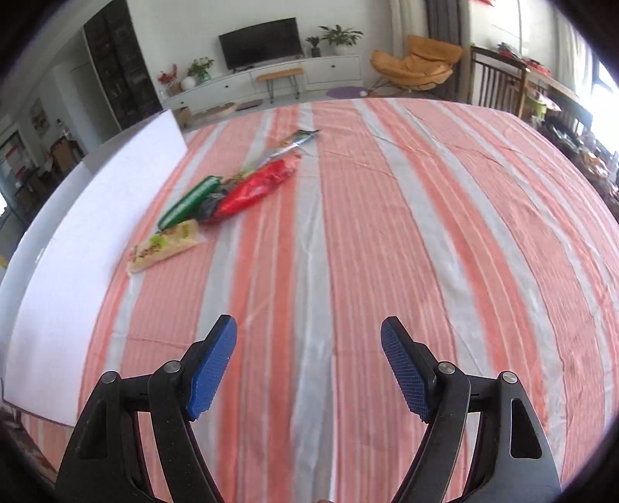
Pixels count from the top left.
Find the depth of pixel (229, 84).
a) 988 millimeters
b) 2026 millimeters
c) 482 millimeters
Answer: b) 2026 millimeters
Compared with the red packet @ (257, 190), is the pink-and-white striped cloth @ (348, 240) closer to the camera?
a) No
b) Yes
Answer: b) Yes
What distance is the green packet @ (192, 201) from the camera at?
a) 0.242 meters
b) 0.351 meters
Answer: a) 0.242 meters
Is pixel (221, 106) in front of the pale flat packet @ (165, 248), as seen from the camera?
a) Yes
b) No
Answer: b) No
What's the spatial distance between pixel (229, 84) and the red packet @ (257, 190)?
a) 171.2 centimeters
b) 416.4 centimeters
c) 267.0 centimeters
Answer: c) 267.0 centimeters
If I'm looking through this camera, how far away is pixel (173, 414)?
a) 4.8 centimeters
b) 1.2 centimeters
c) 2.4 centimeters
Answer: a) 4.8 centimeters
